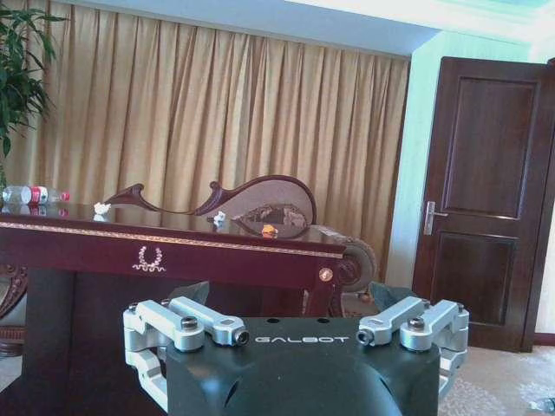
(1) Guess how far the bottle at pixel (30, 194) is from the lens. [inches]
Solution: 45.9 inches
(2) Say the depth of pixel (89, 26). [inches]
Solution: 114.4 inches
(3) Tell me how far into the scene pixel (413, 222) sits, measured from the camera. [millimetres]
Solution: 2568 millimetres
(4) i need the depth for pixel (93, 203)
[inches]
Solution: 117.0 inches
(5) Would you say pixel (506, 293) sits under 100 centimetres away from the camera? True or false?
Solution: false
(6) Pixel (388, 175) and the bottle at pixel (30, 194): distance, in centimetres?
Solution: 296.0 centimetres
